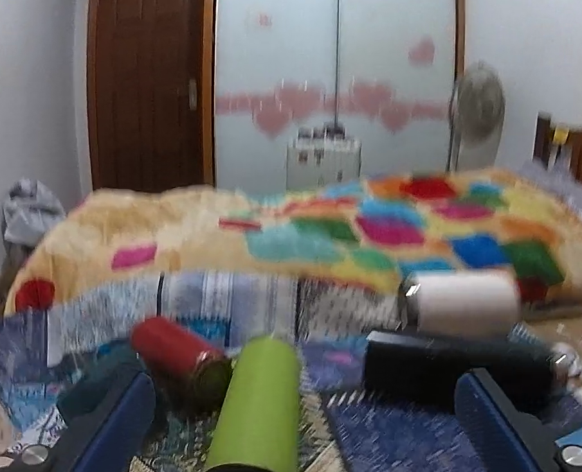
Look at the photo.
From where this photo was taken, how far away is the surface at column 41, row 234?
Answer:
1.510 meters.
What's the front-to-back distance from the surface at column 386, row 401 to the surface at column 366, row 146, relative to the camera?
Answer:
1.924 meters.
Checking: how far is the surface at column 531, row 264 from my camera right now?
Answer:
0.817 meters.
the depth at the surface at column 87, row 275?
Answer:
0.669 meters.
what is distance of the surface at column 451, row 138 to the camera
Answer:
2.274 meters.
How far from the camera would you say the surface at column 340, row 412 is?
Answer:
0.335 meters.
